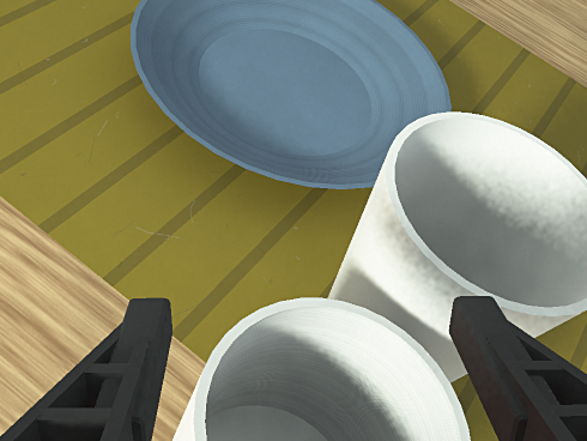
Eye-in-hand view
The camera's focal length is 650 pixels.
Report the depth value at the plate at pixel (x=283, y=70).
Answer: 38.9 cm
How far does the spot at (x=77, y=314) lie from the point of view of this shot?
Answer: 26.4 cm
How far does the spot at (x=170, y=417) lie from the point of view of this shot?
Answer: 24.9 cm
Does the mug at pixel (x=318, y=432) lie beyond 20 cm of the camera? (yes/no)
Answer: Yes
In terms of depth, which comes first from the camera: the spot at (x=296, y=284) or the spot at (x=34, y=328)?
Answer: The spot at (x=34, y=328)
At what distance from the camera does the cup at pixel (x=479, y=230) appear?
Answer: 26.9 cm
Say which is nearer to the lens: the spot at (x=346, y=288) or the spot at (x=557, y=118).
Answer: The spot at (x=346, y=288)
